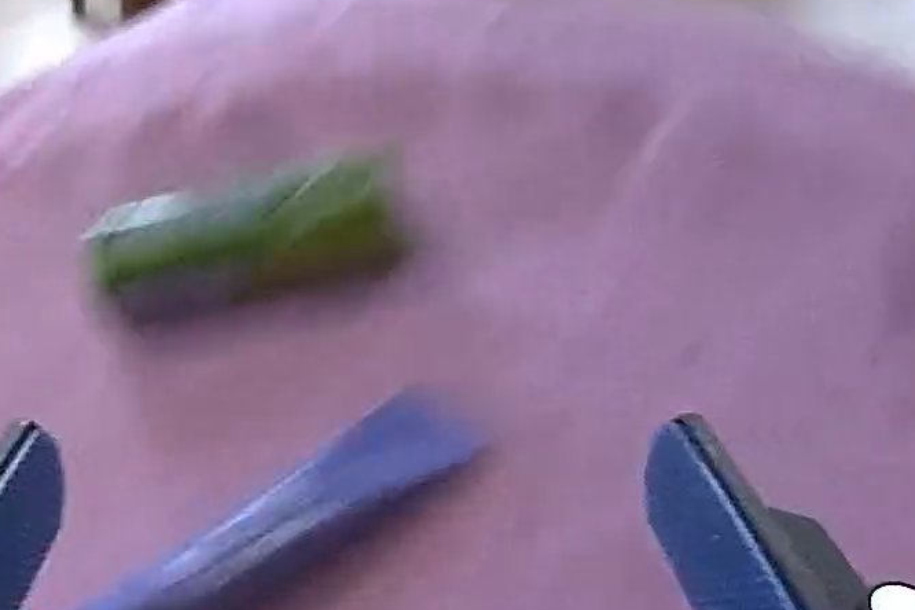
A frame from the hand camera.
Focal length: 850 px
Work out how long the green packet is. Tell me briefly.
Approximately 3in.
Determine whether the green packet is narrower than 1.6in.
yes
Say which is nearer to the lens: the blue wrapper or the green packet. Answer in a sentence.
I'd say the blue wrapper.
Give me the depth of the purple-covered table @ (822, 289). Tell me briefly.
About 7in from the camera.
